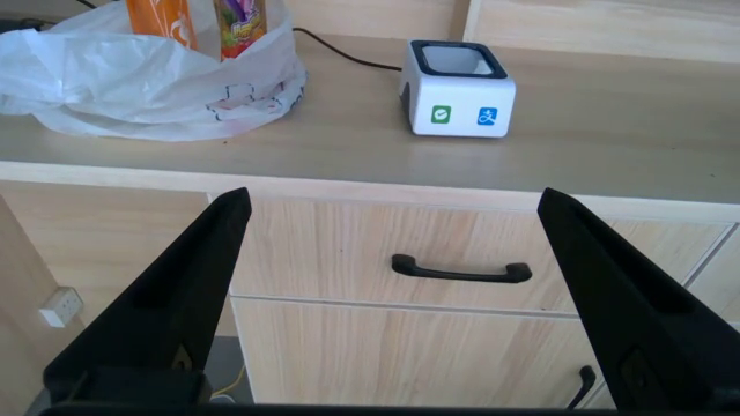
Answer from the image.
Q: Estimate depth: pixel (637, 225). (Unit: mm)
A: The camera is 334 millimeters from pixel (637, 225).
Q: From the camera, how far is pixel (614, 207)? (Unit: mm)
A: Depth: 320 millimeters.
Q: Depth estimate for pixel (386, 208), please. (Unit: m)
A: 0.325 meters, roughly.
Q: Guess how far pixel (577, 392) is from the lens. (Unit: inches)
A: Around 19.4 inches.
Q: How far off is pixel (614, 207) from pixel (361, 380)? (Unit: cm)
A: The distance is about 35.5 centimeters.
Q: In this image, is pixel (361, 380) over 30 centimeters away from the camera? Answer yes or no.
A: yes
